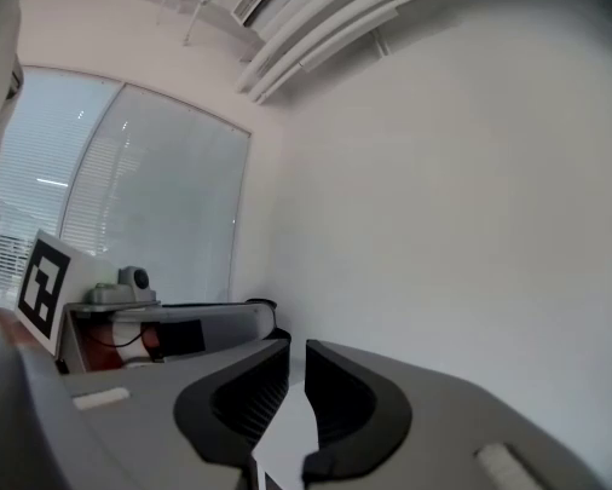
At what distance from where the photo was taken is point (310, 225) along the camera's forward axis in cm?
116.3

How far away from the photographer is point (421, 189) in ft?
2.336

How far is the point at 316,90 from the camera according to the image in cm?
134.2

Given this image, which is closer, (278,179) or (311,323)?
(311,323)

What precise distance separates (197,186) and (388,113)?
1270 millimetres

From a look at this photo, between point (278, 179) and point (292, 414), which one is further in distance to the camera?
point (278, 179)

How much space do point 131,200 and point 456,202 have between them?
65.16 inches

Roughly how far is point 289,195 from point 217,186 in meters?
0.539

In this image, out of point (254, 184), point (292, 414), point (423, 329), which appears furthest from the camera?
point (254, 184)

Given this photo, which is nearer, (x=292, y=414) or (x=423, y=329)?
(x=423, y=329)

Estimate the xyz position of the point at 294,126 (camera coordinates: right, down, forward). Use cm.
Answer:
(-9.4, -106.6, 148.3)

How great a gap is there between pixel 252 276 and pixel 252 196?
62.3cm

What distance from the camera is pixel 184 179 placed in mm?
1046

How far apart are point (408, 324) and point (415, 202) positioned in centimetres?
51.7

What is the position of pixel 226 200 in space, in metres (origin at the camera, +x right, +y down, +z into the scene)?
(-0.573, -0.330, 1.243)

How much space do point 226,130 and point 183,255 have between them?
102.3cm

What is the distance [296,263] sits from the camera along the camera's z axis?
47.12 inches

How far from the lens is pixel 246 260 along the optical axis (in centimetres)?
131.3

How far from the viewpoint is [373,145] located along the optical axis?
0.909m

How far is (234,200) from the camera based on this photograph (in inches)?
50.48

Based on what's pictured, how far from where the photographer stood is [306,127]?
4.438 feet

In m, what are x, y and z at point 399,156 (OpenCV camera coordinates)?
(0.458, -0.431, 0.797)

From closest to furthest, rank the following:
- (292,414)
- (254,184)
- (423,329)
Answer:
(423,329) → (292,414) → (254,184)
